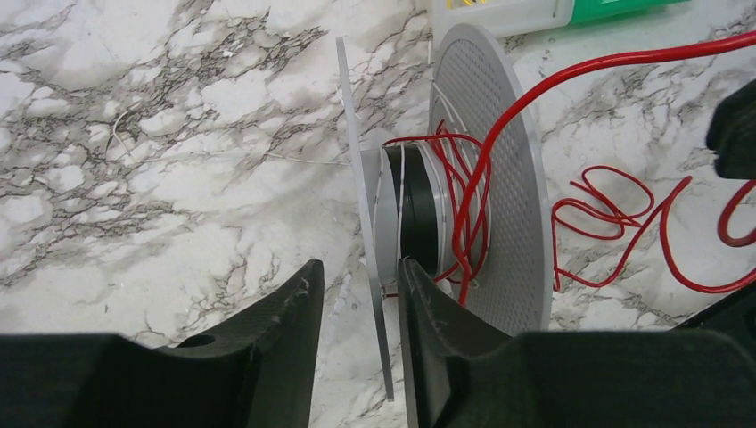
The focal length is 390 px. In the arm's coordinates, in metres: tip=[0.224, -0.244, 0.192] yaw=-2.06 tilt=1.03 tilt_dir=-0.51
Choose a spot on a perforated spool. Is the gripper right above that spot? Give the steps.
Perforated spool: at (473, 73)
Spot straight below the gripper: (364, 274)
Offset right in the picture: about 0.054 m
Offset up in the picture: about 0.096 m
Picture right, in the arm's axes = (cos(yaw), sin(yaw)) = (cos(-2.06), sin(-2.06)) = (-0.470, -0.883)
Picture up, in the arm's axes = (-sin(yaw), cos(yaw)) = (0.883, -0.470)
Move = offset right * picture right + offset up * picture up = 0.054 * (-0.470, -0.883) + 0.096 * (0.883, -0.470) = (0.059, -0.093) m
Goal = tip + move = (0.224, -0.244) + (0.059, -0.093) = (0.283, -0.337) m
Length of the move = sqrt(0.059^2 + (-0.093)^2) = 0.110 m
Lined up (within 0.02 m)? 0.110 >= 0.02, so no
